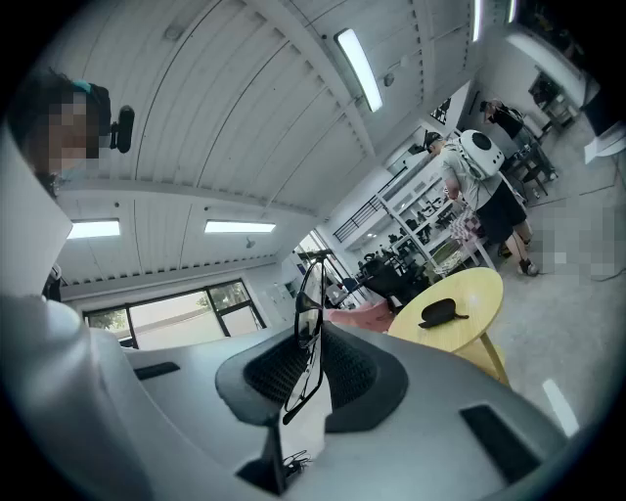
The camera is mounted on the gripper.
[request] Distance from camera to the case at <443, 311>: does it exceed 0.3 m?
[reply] Yep
